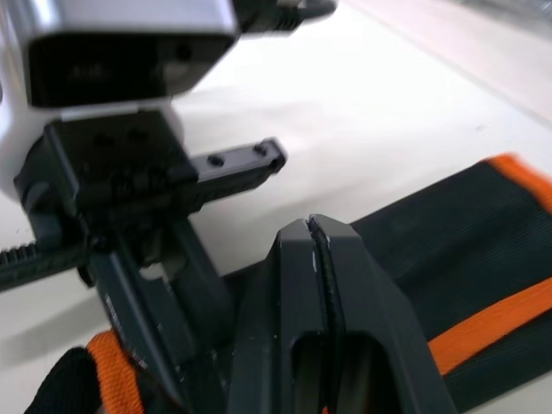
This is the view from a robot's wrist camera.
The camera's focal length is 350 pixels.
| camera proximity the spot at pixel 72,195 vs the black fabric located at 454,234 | the spot at pixel 72,195 |
